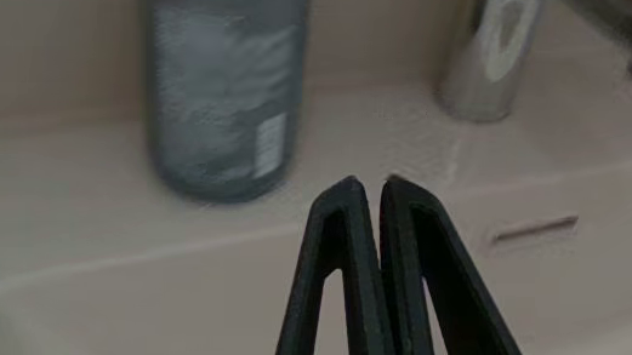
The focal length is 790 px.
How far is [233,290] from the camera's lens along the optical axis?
0.406m

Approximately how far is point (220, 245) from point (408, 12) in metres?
0.190

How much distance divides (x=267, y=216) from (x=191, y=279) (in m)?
0.051

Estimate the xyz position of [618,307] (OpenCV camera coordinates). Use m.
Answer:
(0.192, 0.083, 0.498)

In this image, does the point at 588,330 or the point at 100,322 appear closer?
the point at 100,322

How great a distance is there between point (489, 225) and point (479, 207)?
0.015 metres

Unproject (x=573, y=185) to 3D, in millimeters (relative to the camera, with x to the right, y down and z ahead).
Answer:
(149, 6, 460)

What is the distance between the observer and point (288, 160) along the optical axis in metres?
0.412

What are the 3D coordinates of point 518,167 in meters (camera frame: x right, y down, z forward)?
(0.116, -0.005, 0.456)

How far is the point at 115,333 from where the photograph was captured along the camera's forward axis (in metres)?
0.388

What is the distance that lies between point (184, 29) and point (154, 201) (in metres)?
0.112

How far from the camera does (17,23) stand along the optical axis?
40.4 cm

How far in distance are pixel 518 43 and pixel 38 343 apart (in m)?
0.293

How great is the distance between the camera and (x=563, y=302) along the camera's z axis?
19.07 inches

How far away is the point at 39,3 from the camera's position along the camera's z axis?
40.3cm

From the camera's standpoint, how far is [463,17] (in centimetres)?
43.4

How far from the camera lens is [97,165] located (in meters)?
0.424

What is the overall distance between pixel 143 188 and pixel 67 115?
6.7 cm

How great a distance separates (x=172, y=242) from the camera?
0.389 meters
